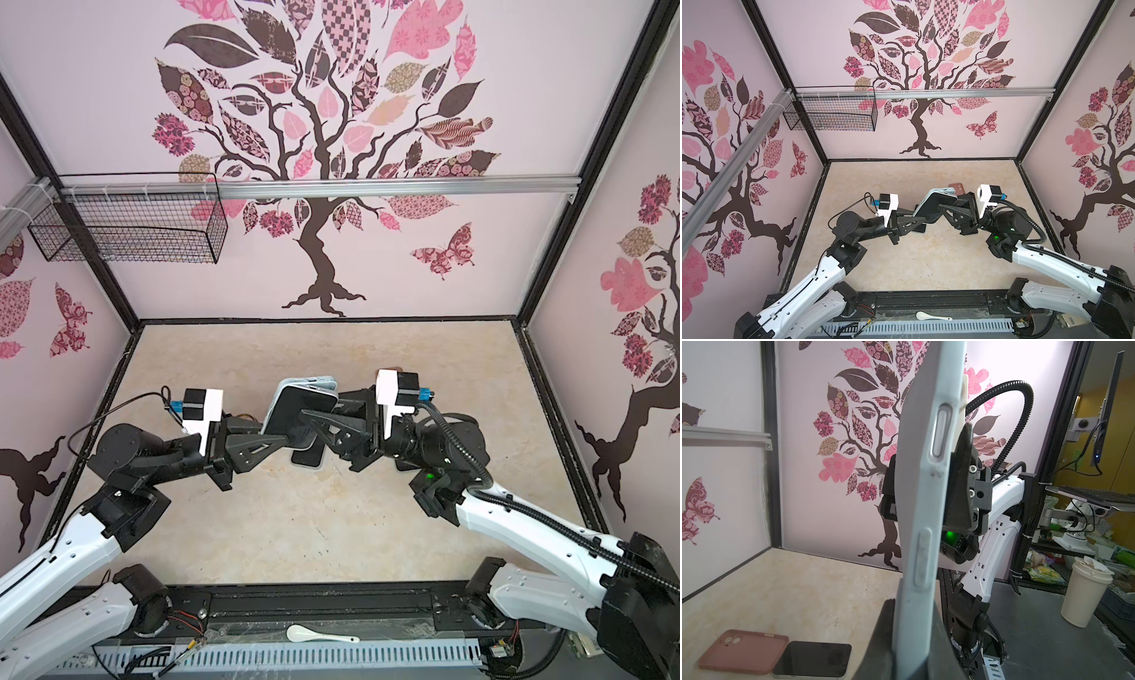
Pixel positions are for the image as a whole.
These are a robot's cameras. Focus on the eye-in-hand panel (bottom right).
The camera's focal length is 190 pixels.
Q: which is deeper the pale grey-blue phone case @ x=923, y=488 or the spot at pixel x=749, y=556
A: spot at pixel x=749, y=556
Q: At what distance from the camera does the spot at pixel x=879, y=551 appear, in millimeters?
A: 831
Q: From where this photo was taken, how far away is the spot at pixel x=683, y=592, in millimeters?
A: 542
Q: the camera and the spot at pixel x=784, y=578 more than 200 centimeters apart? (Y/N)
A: N
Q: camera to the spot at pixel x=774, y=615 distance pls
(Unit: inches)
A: 20.2
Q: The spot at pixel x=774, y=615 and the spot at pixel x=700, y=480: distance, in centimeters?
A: 43.4
